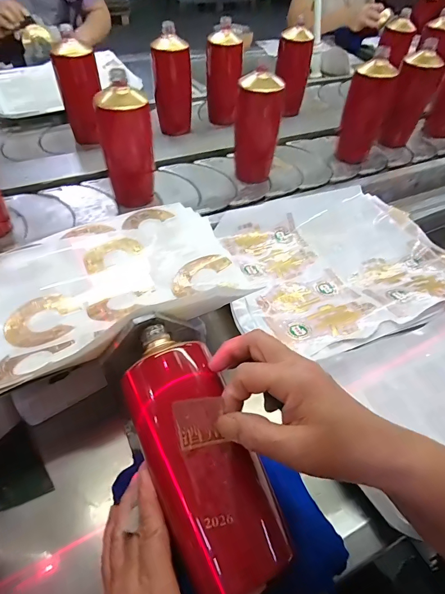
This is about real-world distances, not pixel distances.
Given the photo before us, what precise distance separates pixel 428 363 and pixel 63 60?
81.2cm

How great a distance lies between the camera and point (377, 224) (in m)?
0.646

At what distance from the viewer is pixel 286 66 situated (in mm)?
877

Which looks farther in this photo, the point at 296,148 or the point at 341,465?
the point at 296,148

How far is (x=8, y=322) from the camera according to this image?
0.410 m

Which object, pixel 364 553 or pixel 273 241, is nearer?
pixel 364 553

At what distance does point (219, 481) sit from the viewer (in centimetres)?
24.1

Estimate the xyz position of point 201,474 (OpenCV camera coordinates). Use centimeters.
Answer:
(-1.4, 12.2, 24.2)

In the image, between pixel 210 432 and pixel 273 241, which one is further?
pixel 273 241

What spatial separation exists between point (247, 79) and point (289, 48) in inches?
14.37

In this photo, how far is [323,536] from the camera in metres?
0.293

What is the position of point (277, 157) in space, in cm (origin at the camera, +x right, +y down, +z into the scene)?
(12.1, -31.0, 78.1)

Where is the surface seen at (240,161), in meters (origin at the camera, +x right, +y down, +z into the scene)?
(0.035, -0.264, 0.684)

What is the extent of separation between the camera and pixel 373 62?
672 millimetres

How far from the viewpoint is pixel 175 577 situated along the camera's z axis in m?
0.236

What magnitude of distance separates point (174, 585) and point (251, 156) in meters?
0.632

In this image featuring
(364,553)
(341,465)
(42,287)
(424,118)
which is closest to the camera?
(341,465)

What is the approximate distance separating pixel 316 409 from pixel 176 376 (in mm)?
125

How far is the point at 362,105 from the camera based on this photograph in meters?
0.718

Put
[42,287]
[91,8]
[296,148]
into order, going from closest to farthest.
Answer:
1. [42,287]
2. [296,148]
3. [91,8]

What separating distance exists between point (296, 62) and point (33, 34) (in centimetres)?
70.8

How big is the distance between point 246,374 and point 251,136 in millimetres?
530

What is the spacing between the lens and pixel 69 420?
1.393 ft
